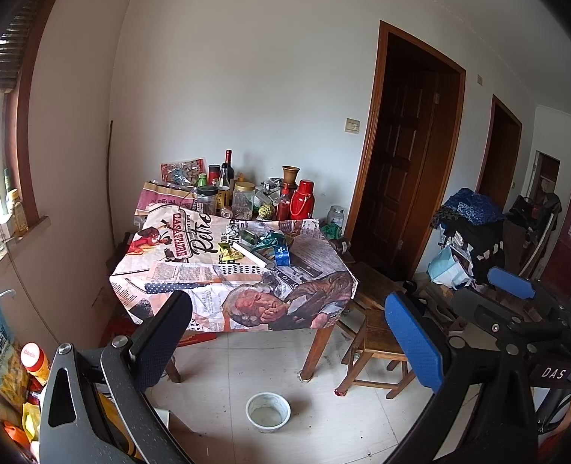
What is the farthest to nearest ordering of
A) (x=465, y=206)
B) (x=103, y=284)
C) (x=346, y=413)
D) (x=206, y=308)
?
(x=465, y=206)
(x=103, y=284)
(x=346, y=413)
(x=206, y=308)

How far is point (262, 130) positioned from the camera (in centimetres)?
116.6

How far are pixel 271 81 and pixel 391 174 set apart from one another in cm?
152.0

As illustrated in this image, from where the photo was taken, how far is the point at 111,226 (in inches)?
44.92

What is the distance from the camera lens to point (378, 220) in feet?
7.483

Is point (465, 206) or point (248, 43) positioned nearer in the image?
point (248, 43)

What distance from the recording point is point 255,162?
4.082 feet

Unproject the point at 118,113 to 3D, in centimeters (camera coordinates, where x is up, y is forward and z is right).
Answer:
(66.5, 92.5, -95.4)

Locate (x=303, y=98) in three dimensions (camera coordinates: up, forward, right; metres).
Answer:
(0.729, 1.112, 0.095)

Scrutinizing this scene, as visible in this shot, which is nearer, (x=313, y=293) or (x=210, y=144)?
(x=313, y=293)

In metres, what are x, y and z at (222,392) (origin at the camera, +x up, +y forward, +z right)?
(-0.807, 0.920, -0.317)

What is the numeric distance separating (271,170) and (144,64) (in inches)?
39.49

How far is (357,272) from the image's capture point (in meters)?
1.256

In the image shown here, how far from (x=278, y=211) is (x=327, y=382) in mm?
955

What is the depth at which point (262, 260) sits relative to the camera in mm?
712

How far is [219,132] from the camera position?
3.684ft

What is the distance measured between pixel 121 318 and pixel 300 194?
1.250 meters

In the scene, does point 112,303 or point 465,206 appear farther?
point 465,206

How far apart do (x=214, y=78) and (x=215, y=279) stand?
1015 mm

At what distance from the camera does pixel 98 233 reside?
990 millimetres

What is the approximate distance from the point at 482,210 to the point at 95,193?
2.640m

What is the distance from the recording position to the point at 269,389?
98.7 cm

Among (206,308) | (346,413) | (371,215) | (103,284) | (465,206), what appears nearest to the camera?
(206,308)
